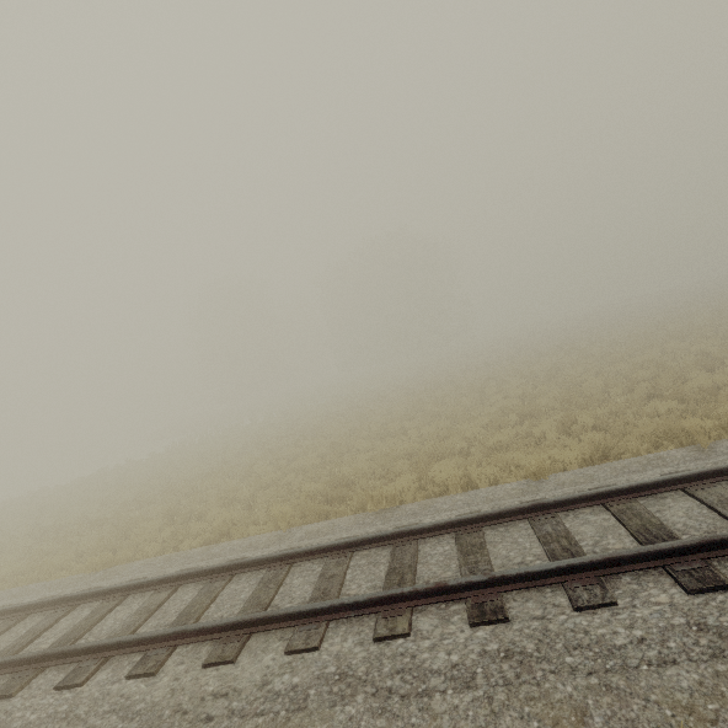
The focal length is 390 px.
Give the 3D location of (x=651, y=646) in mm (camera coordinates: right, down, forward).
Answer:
(2582, 2537, 3444)

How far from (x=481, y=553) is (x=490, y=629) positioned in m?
1.28

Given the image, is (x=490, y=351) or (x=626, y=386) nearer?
(x=626, y=386)

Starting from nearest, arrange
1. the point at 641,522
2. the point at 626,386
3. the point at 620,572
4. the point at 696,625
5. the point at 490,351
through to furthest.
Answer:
the point at 696,625 → the point at 620,572 → the point at 641,522 → the point at 626,386 → the point at 490,351

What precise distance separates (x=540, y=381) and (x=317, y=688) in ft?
50.2

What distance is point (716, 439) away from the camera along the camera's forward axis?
726 centimetres

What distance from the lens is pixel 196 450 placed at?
2502cm

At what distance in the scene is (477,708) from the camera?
135 inches

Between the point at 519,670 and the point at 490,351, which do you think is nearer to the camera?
the point at 519,670

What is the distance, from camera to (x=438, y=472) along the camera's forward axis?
887 cm

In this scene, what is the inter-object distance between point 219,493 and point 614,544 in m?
12.1

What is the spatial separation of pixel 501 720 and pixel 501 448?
795 cm

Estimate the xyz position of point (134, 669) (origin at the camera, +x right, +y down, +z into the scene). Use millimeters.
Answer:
(-2889, 3862, 5029)

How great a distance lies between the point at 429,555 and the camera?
5744mm

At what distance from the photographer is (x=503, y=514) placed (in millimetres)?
5979

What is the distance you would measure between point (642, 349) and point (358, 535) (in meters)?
17.4

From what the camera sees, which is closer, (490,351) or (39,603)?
(39,603)

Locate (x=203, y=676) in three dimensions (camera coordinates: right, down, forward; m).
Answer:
(-1.86, 3.64, 4.61)

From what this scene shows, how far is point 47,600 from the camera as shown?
7517 millimetres

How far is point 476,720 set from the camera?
3335 mm

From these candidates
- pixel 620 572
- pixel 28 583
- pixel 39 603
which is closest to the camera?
pixel 620 572

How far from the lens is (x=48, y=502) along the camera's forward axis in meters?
21.0
